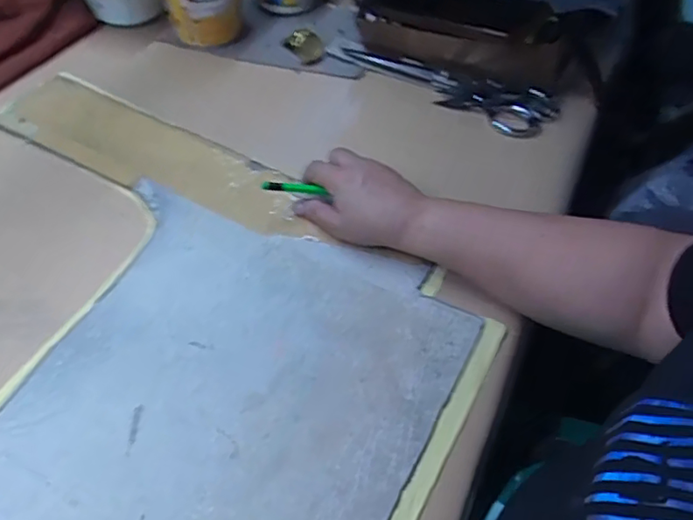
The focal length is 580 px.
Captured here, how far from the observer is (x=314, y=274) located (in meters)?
0.467

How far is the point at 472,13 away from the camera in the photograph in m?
0.635

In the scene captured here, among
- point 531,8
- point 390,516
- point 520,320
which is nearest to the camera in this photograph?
point 390,516

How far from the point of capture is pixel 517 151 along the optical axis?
0.602 metres

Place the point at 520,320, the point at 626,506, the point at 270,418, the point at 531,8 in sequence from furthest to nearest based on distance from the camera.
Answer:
1. the point at 531,8
2. the point at 520,320
3. the point at 270,418
4. the point at 626,506

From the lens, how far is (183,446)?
1.253ft

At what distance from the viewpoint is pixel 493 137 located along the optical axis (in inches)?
23.19

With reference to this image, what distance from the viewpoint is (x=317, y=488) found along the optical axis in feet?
1.201

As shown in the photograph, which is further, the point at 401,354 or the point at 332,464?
the point at 401,354

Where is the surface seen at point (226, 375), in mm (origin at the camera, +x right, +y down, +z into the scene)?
(-86, 83, 414)

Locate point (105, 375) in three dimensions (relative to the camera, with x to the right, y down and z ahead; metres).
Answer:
(-0.169, 0.081, 0.408)

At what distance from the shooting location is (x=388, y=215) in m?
0.462

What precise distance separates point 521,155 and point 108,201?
0.409m

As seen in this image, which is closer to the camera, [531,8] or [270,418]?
[270,418]

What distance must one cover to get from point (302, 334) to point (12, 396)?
20.2 cm

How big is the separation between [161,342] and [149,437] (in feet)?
0.232

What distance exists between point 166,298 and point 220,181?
0.123 meters

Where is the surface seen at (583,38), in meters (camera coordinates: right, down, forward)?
(0.249, -0.233, 0.611)

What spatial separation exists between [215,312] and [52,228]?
0.551ft

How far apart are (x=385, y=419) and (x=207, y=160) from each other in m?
0.286

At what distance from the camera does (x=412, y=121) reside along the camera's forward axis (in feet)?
1.964

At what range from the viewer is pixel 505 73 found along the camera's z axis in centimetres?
61.0

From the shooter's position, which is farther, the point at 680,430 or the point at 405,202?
the point at 405,202
